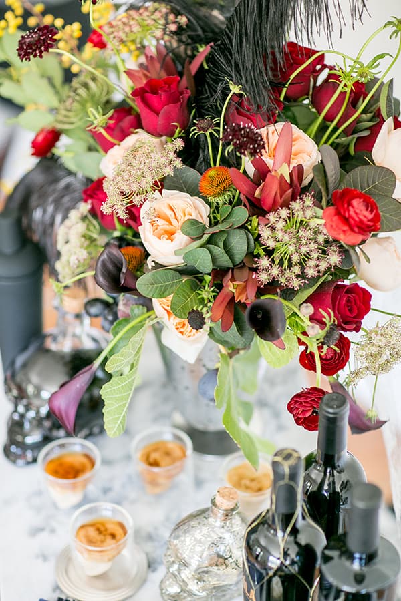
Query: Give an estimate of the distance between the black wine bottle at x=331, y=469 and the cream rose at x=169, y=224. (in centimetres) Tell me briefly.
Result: Roughly 31.4 cm in a straight line.
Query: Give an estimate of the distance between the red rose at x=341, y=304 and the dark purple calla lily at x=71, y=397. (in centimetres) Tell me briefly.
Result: Roughly 35.1 cm in a straight line.
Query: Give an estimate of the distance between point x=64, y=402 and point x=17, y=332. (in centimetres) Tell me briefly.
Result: Roughly 39.4 cm in a straight line.
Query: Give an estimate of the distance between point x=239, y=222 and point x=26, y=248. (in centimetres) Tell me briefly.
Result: Roughly 54.7 cm in a straight line.
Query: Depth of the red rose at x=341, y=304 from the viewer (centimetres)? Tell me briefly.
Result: Somewhere near 105.0 cm.
